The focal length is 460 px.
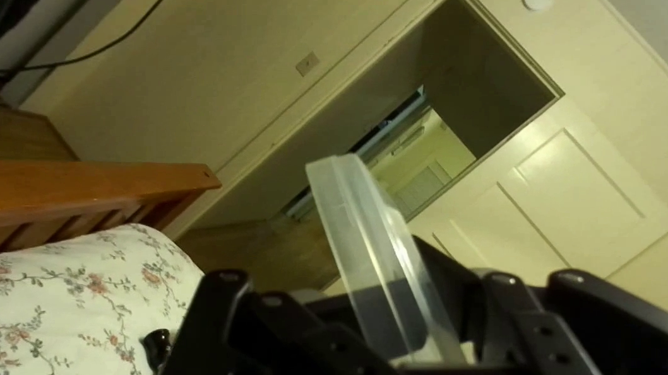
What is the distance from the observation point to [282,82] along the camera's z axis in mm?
2714

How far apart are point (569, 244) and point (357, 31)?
5.147ft

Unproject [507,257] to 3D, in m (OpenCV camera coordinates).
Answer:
(0.755, 0.305, 2.005)

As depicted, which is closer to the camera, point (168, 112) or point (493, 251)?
point (493, 251)

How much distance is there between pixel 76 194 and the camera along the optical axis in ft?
1.979

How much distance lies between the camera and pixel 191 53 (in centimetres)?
282.3

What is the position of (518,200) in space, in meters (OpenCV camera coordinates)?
(0.811, 0.057, 2.047)

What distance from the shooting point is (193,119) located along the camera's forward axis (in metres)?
2.795

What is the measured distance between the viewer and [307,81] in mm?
2687

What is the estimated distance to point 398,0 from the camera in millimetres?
2593

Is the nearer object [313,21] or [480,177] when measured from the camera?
[480,177]

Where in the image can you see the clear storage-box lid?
(373,246)

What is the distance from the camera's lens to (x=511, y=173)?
207.3cm

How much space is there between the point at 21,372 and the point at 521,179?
1975mm

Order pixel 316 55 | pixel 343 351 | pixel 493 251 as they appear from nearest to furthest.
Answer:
pixel 343 351
pixel 493 251
pixel 316 55

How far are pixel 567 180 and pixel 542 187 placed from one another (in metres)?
0.109

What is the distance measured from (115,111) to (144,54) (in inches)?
15.52

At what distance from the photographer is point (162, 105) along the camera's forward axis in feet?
9.296
